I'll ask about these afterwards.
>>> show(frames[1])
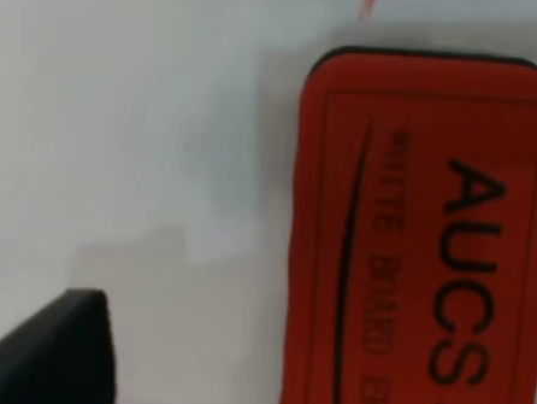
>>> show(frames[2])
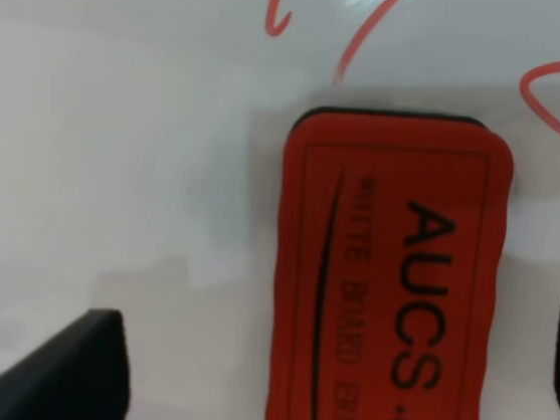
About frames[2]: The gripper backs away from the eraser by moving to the left.
